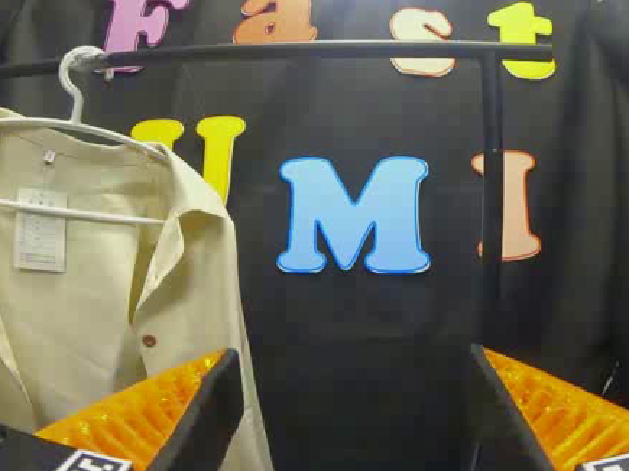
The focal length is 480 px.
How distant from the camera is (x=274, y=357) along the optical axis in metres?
0.981

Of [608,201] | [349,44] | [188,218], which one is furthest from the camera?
[608,201]

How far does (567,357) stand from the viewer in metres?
0.931

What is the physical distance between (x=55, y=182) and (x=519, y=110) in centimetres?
103.0

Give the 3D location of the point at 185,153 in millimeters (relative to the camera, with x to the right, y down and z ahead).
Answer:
(-314, -215, 1077)

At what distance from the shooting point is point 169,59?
15.71 inches

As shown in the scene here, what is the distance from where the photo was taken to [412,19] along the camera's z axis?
1105mm

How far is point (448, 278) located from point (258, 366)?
471 mm

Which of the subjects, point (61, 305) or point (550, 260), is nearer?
point (61, 305)

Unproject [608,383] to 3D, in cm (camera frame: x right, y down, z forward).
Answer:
(67.8, 44.0, 90.4)

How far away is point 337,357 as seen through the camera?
98.1 centimetres

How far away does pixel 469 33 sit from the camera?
3.583 ft

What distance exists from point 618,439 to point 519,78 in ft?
3.854

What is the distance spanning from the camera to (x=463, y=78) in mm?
1072

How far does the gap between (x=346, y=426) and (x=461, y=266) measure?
0.488 m

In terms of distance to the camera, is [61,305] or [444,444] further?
[444,444]

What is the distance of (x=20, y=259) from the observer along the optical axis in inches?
15.46
